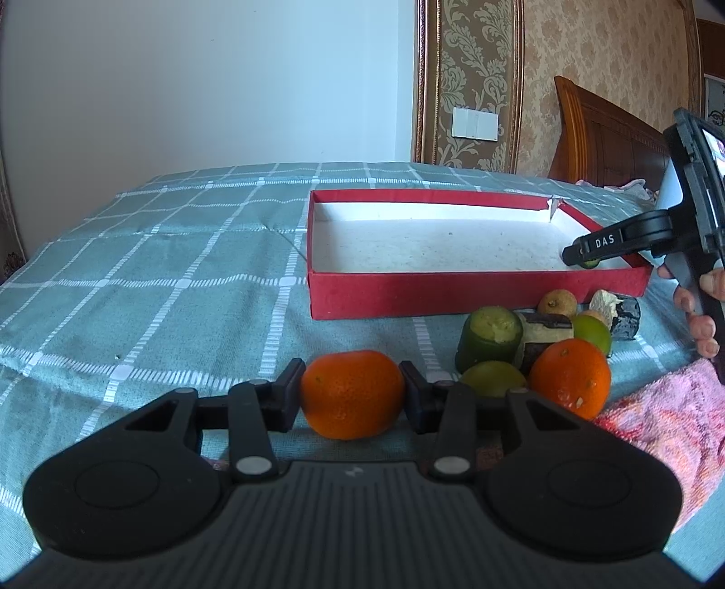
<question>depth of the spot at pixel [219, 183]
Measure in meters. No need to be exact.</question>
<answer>0.52 m</answer>
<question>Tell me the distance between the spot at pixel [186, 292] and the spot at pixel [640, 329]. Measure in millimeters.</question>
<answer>362 mm</answer>
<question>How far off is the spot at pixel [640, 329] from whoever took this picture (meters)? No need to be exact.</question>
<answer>0.20 m</answer>
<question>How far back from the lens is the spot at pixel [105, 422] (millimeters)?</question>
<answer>126 mm</answer>
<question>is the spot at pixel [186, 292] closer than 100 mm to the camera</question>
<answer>no</answer>
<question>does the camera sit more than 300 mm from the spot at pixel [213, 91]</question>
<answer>yes</answer>
